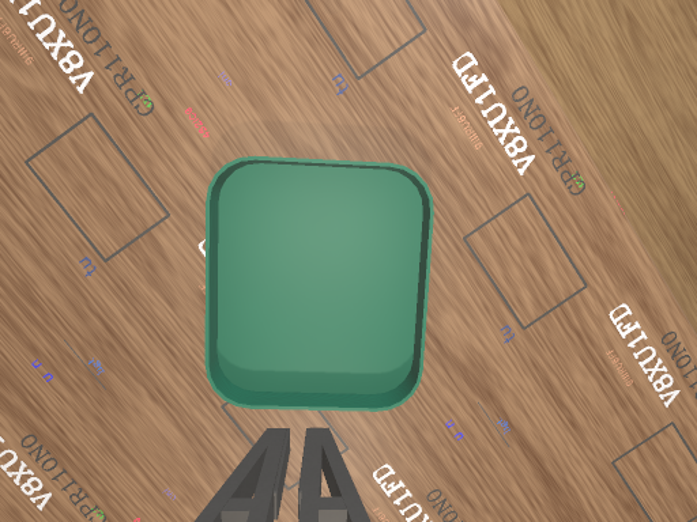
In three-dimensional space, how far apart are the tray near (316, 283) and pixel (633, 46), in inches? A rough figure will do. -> Just about 51 in.
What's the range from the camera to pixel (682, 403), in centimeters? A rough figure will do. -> Somewhere near 28 cm.
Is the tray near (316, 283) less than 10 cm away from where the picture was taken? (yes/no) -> No.
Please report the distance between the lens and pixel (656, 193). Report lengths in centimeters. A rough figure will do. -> Approximately 119 cm.
